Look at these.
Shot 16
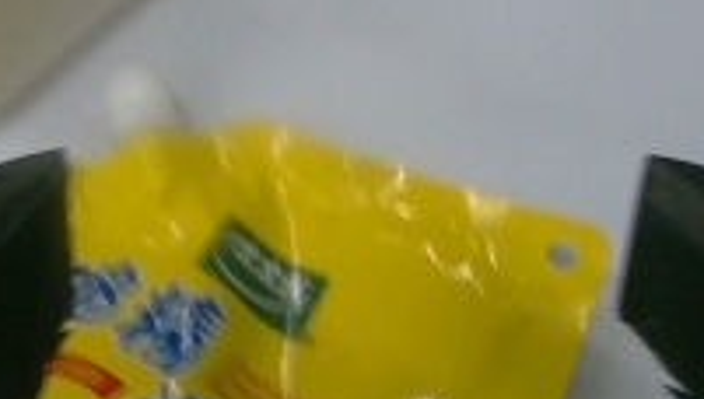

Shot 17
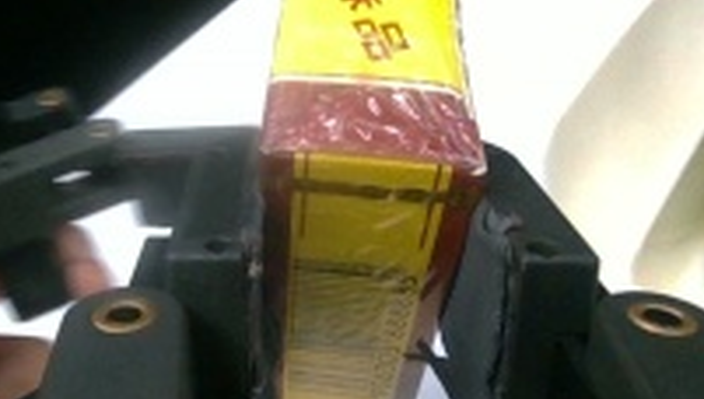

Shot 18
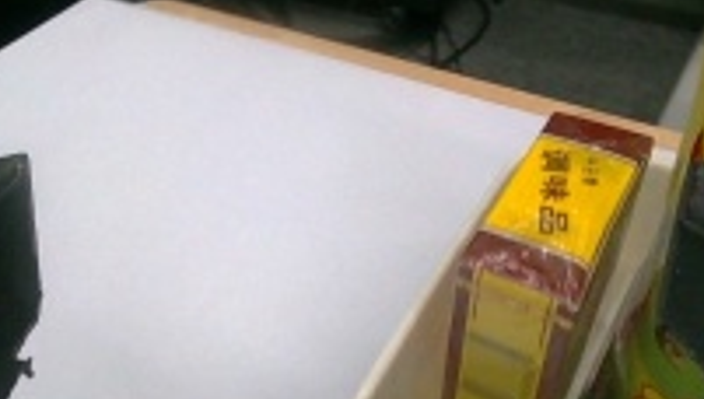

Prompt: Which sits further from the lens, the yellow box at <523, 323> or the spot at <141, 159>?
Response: The spot at <141, 159>.

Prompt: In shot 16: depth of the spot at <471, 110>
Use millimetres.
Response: 237 millimetres.

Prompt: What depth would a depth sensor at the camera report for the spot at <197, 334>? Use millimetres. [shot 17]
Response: 75 millimetres.

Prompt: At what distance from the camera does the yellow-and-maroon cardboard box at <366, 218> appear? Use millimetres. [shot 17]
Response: 86 millimetres.

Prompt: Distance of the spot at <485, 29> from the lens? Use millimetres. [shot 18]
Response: 1719 millimetres.

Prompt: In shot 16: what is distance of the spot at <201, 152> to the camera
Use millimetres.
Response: 205 millimetres.

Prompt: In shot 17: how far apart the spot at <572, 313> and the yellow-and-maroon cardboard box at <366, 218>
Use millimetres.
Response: 23 millimetres.

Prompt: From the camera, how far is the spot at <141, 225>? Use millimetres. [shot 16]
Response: 192 millimetres.

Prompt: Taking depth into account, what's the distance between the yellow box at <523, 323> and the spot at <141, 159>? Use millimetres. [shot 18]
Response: 261 millimetres.

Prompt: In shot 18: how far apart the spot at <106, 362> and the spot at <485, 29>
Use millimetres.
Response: 1553 millimetres.

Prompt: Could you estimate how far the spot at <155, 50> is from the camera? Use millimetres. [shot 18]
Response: 448 millimetres.

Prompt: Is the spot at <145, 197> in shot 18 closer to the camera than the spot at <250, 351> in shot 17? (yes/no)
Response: No.

